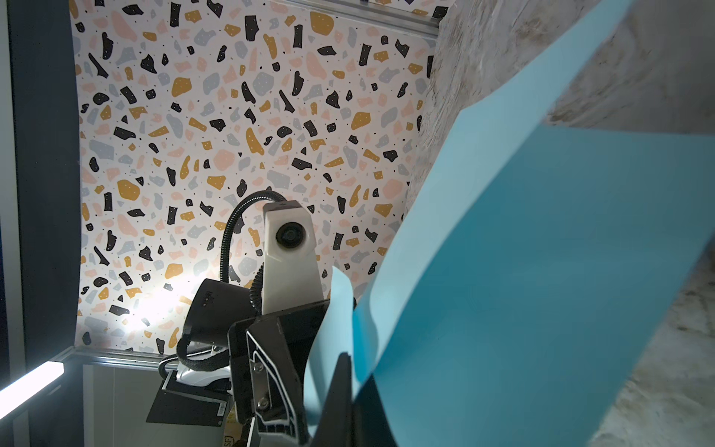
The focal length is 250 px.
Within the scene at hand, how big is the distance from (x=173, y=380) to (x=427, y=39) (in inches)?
34.90

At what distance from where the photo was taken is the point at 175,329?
2.603ft

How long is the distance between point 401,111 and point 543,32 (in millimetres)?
453

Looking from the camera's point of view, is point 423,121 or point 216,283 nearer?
point 216,283

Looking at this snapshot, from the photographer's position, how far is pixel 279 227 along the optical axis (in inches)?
7.07

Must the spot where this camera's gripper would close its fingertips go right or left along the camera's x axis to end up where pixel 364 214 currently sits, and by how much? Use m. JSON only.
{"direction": "right", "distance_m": 0.036}

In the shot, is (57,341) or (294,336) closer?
(294,336)

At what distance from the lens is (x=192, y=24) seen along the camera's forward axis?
25.45 inches

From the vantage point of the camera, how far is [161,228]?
74.2 centimetres

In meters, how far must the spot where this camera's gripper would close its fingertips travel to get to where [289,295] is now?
0.111

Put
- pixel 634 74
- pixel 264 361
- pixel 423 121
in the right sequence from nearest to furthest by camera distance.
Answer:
pixel 264 361, pixel 634 74, pixel 423 121

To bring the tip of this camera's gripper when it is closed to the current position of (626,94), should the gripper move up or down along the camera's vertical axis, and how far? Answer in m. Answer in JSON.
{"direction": "up", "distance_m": 0.137}

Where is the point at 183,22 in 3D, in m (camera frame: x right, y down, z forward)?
(-0.437, -0.480, 0.645)

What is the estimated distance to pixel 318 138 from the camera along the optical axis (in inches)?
28.21

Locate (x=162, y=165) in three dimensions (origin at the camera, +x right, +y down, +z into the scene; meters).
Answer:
(-0.541, -0.148, 0.712)

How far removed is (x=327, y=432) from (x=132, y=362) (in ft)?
3.502

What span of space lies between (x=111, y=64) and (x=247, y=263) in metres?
0.603

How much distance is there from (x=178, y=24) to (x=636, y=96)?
0.893 metres

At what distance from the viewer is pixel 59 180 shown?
0.673 m

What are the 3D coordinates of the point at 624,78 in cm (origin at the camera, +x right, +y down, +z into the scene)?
(20.2, -10.0, 18.7)

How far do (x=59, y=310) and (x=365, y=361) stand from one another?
1099 mm

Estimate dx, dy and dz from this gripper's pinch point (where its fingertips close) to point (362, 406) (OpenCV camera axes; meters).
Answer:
(0.004, -0.004, -0.027)

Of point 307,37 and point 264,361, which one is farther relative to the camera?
point 307,37

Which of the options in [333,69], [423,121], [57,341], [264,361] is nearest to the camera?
[264,361]

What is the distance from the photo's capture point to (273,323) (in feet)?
0.549

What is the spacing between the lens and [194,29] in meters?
0.649

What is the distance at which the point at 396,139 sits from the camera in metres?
0.724
